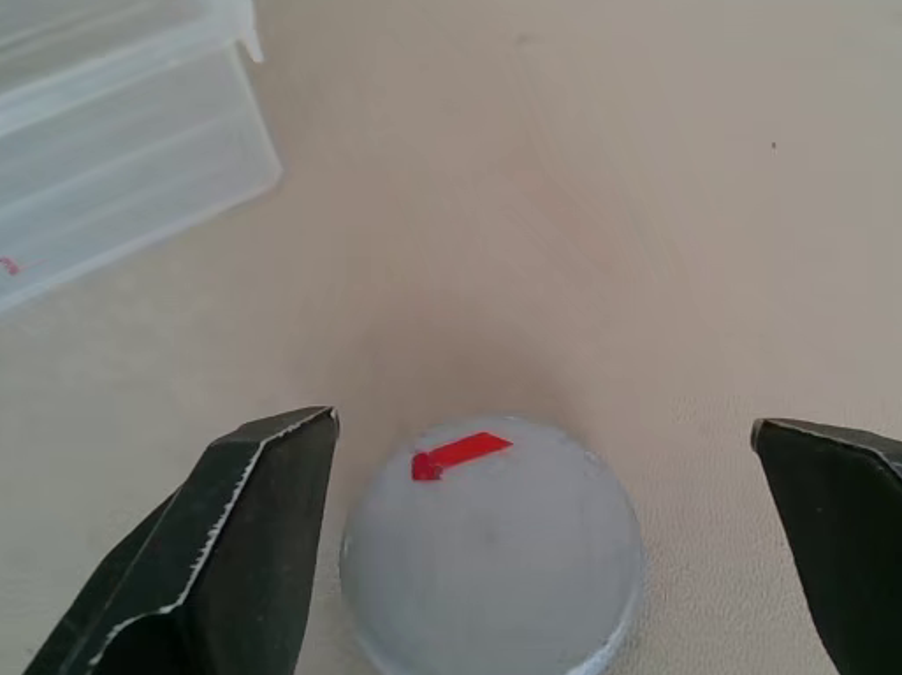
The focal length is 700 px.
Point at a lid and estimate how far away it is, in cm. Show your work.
Pixel: (491, 563)
Opposite edges: (387, 463), (597, 674)
Size in the image = sqrt((597 - 387)^2 + (674 - 463)^2) = 298 px
Real size: about 4.3 cm
Depth = focal length * real size / size in the image = 700 * 4.3 / 298 = 10.1 cm
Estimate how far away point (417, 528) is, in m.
0.104
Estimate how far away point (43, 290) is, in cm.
15.9
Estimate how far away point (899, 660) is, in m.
0.071
